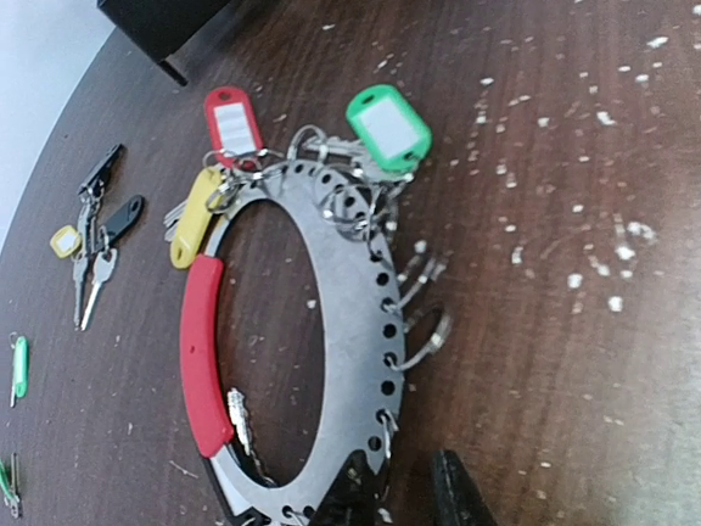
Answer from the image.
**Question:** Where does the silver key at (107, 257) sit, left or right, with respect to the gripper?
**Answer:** Left

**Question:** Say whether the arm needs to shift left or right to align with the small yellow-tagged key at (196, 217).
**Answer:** Left

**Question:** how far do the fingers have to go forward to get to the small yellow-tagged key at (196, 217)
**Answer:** 9.1 cm

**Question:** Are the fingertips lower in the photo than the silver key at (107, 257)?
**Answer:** Yep

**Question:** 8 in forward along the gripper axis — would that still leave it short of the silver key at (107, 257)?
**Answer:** Nope

